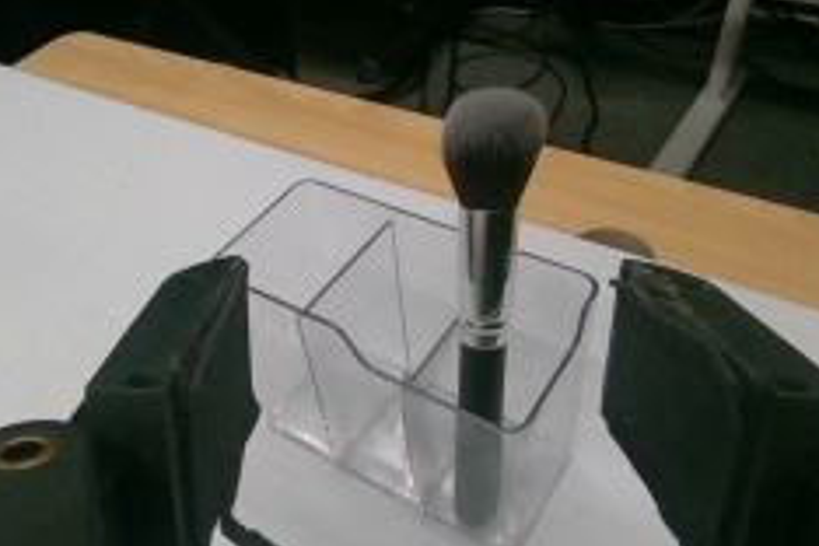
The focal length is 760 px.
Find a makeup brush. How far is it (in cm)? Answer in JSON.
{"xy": [498, 117], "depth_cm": 23.4}
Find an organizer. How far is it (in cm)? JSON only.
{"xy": [341, 379], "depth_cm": 27.3}
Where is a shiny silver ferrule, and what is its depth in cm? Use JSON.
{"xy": [488, 225], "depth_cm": 24.7}
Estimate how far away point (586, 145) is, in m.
1.625
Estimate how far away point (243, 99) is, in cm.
59.1
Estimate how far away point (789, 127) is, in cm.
159.2
